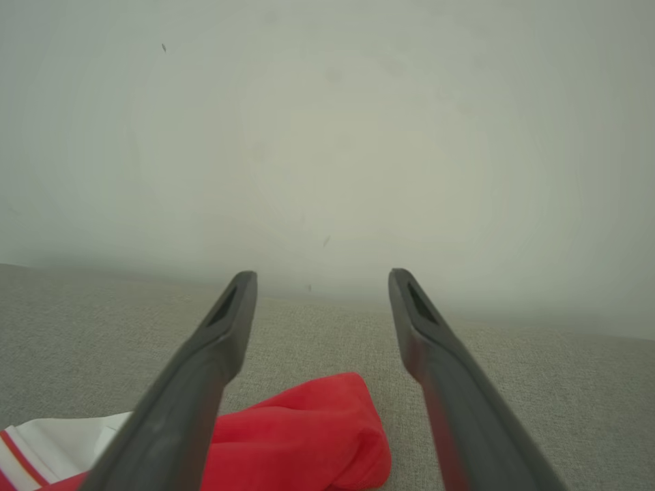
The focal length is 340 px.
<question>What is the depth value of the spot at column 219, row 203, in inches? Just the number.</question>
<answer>17.0</answer>
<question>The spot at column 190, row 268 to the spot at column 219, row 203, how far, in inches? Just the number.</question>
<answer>4.9</answer>
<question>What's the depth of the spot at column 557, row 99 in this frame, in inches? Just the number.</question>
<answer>12.7</answer>
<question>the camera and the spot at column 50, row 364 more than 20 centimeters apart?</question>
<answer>yes</answer>
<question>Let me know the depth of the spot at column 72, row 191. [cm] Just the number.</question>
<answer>44.4</answer>
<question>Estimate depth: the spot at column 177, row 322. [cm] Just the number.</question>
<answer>30.9</answer>
